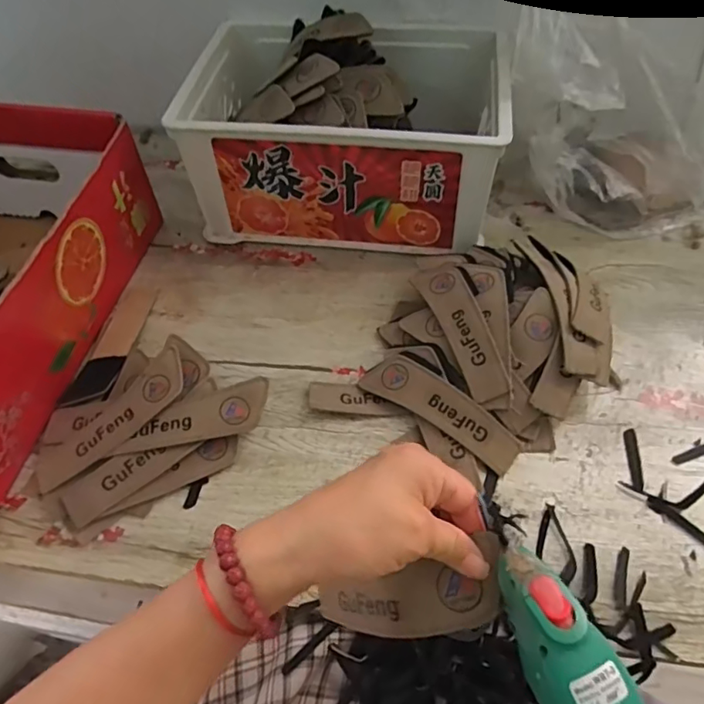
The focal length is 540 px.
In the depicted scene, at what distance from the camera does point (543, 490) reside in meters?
0.456

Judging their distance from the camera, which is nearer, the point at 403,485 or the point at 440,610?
the point at 403,485

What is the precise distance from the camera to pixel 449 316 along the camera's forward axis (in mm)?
514

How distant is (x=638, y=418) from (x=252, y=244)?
1.497ft

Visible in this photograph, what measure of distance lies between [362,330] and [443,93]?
335mm

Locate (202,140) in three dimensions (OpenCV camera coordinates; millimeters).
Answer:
(-153, -216, 551)

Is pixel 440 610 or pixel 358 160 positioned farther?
pixel 358 160

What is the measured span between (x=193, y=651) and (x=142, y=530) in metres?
0.227

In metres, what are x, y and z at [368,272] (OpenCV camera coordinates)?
(0.019, -0.092, 0.623)

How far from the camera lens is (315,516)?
25.9 cm

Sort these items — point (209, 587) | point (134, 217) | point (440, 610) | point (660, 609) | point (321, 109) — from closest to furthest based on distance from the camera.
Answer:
point (209, 587), point (440, 610), point (660, 609), point (321, 109), point (134, 217)

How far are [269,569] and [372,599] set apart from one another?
0.338 ft

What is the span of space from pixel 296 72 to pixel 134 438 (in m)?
0.390

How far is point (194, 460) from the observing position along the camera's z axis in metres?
0.470

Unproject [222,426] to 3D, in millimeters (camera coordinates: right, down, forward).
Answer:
(-113, 65, 472)

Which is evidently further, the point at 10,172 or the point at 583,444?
the point at 10,172

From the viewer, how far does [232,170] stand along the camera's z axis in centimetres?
58.0

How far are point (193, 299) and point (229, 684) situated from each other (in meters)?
0.385

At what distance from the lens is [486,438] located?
18.53 inches

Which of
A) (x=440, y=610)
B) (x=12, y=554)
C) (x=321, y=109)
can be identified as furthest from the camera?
(x=321, y=109)

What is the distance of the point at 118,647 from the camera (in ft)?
0.827

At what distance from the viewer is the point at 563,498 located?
45.1cm

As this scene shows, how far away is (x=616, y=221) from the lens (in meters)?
0.622
